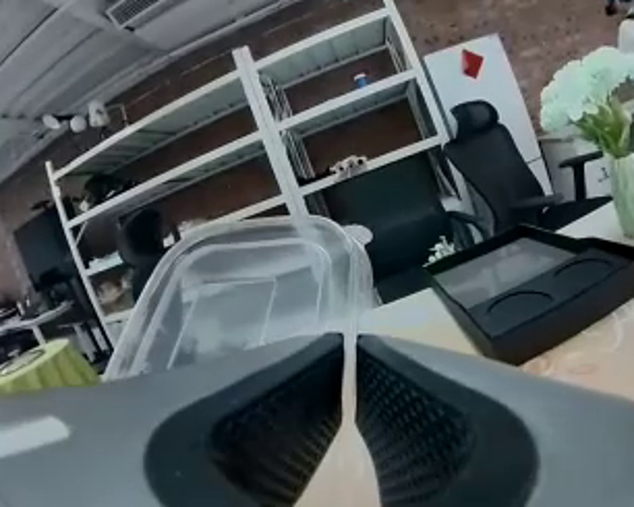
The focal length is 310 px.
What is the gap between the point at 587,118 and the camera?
0.968ft

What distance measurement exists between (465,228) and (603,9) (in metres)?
2.489

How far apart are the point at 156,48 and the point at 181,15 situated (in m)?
0.628

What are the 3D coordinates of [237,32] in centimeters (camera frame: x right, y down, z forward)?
(-73.0, -183.8, 220.8)

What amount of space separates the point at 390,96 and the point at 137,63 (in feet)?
7.575

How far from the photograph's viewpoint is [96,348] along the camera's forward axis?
3.086 metres

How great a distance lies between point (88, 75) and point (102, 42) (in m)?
0.581

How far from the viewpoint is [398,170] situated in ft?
5.037

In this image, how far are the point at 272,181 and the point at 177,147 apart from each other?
93.8 centimetres

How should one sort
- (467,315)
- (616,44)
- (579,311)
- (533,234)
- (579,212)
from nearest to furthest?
(579,311)
(467,315)
(533,234)
(579,212)
(616,44)

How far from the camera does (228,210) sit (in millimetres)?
2643

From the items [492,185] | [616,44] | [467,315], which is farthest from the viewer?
[616,44]

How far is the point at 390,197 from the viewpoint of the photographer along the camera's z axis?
59.68 inches

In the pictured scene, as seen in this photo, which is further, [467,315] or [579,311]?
[467,315]

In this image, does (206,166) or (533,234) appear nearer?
(533,234)

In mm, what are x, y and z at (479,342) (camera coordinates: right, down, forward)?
(177, 105, 325)

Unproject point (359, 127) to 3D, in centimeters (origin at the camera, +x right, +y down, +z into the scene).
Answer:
(31.9, -96.5, 224.7)

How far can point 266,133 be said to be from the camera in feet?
5.849

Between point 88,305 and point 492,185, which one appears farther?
point 88,305

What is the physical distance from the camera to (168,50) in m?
2.226

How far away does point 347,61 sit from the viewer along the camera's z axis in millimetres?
2088

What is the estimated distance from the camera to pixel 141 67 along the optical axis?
2.324m

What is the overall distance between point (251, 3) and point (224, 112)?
3.027 ft
